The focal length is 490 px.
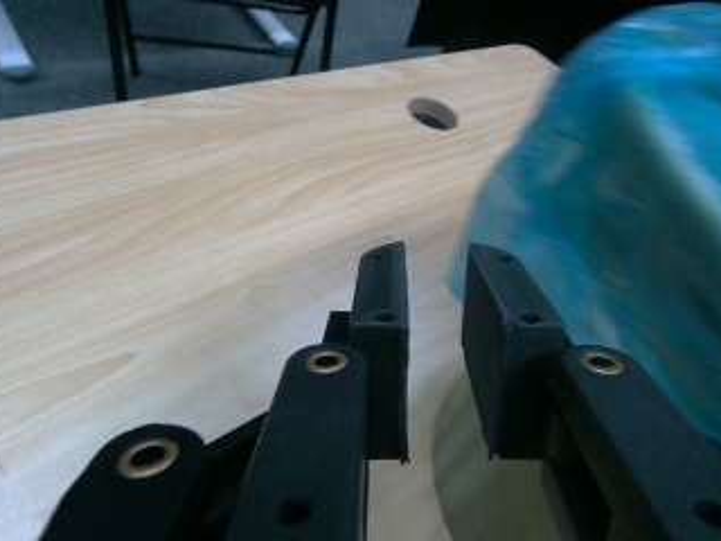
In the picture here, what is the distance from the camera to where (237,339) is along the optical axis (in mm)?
265

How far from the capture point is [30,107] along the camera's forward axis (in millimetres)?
1191

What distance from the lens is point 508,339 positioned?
75mm

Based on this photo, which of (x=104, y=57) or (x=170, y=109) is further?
(x=104, y=57)

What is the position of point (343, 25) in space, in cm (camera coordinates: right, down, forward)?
(-6.0, -91.0, 182.2)

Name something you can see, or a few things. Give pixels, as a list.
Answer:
- bag [690,226]

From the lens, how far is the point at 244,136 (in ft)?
1.213

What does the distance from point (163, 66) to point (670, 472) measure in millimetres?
1588

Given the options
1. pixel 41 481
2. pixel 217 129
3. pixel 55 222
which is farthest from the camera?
pixel 217 129

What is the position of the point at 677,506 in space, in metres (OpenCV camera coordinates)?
(0.030, 0.023, 0.045)

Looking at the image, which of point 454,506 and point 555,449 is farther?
point 454,506

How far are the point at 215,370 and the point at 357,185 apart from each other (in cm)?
17.5

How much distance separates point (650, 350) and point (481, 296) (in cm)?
4.2

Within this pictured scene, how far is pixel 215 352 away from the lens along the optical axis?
25.7 cm

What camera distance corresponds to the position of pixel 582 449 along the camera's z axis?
0.199 feet

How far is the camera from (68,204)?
0.295 m

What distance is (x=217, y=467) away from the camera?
0.207 feet

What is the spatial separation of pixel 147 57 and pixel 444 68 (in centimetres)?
118.8
